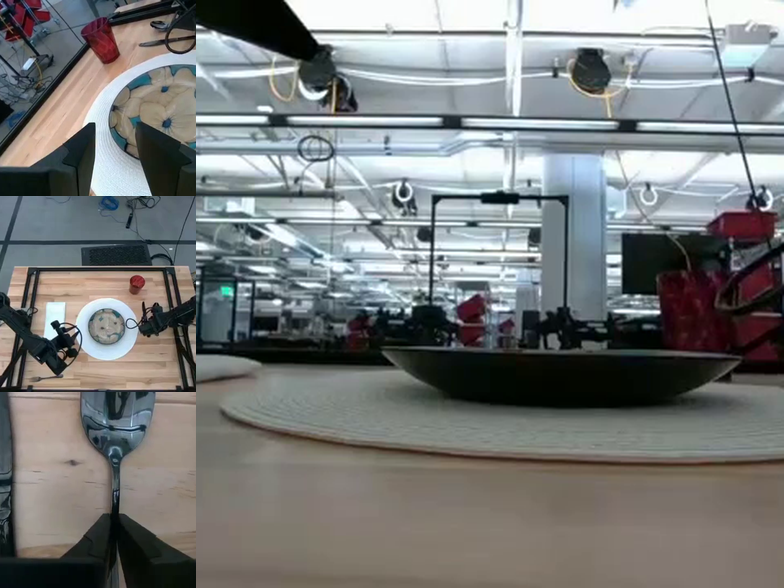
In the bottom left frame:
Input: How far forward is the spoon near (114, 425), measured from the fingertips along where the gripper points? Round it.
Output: Around 1 centimetre to go.
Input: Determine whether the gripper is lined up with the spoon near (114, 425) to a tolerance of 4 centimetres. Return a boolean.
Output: false
